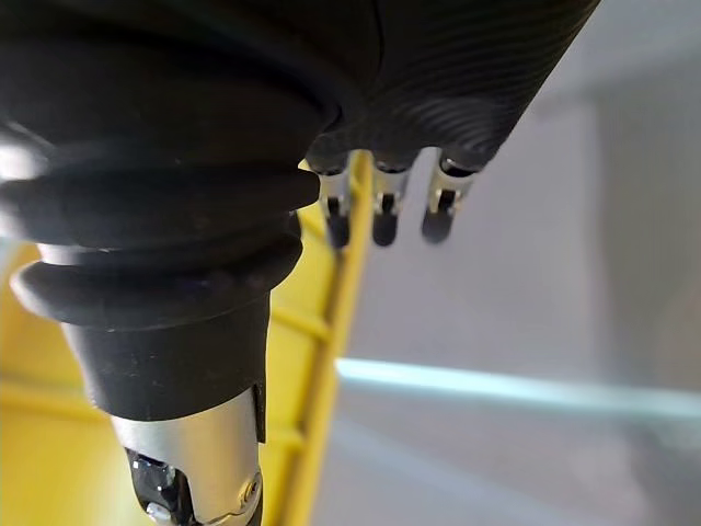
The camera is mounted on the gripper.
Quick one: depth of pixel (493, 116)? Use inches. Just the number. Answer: 3.4
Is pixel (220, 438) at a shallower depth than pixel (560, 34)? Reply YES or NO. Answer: NO.
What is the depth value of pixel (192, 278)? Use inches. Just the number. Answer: 2.4
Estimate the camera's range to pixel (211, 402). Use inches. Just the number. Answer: 3.2
